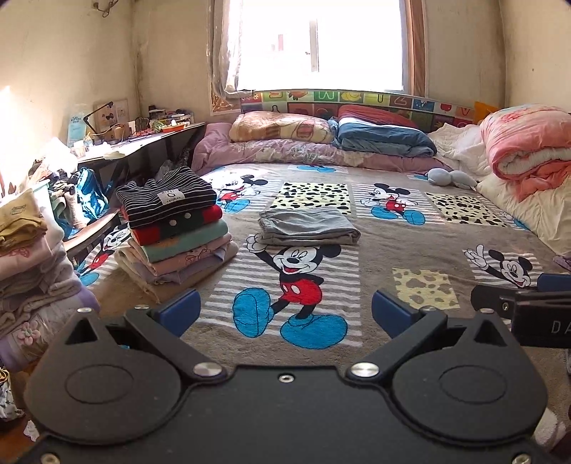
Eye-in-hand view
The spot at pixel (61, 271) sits 29.9 cm from the camera.
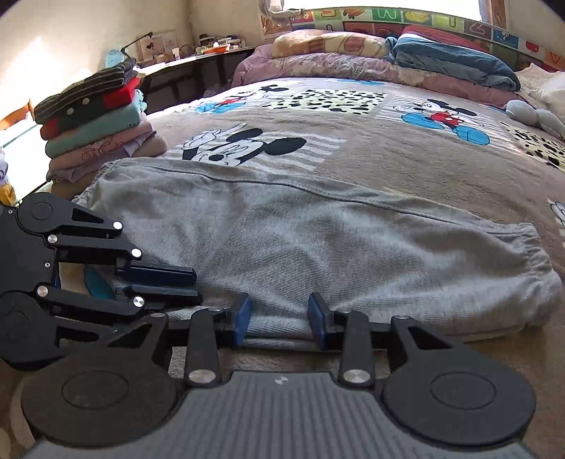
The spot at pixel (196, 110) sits 71.7 cm from the camera.
